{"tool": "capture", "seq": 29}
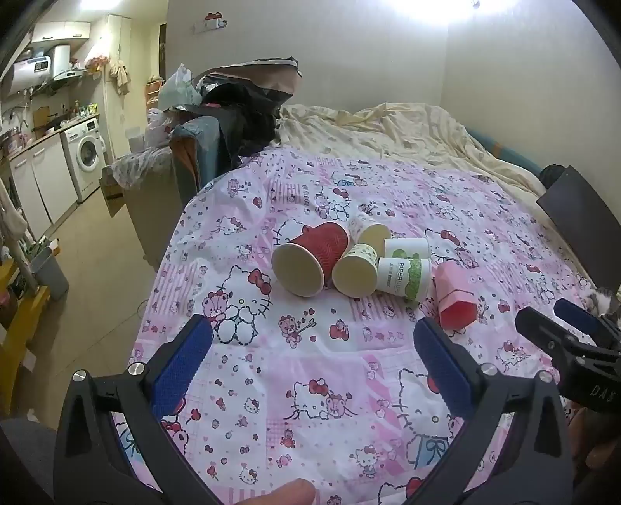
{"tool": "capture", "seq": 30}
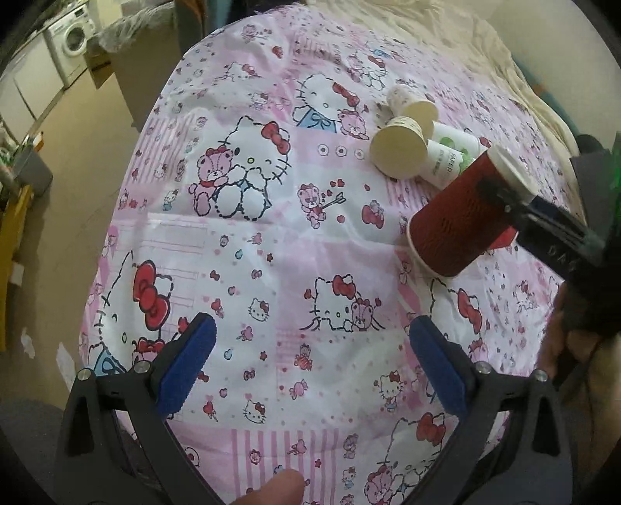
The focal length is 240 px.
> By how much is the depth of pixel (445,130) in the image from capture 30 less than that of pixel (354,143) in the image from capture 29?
30.7 inches.
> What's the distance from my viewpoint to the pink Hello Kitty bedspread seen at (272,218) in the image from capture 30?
Around 8.6 inches.
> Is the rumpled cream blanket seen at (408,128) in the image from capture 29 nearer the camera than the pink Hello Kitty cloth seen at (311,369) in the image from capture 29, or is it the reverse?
The pink Hello Kitty cloth.
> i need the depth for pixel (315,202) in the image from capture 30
Around 9.6 inches.
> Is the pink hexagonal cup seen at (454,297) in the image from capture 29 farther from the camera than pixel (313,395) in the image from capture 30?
Yes.
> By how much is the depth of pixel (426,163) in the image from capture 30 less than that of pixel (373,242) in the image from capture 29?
5.8 inches.
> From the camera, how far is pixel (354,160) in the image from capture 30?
Around 10.7 inches.
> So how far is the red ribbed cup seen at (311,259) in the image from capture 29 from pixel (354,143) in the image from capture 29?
Around 36.4 inches.
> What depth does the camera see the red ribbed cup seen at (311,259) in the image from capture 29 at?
Around 12.3 inches.
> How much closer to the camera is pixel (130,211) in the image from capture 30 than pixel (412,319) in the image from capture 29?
5.0 inches.
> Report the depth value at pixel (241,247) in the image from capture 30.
Around 7.9 inches.
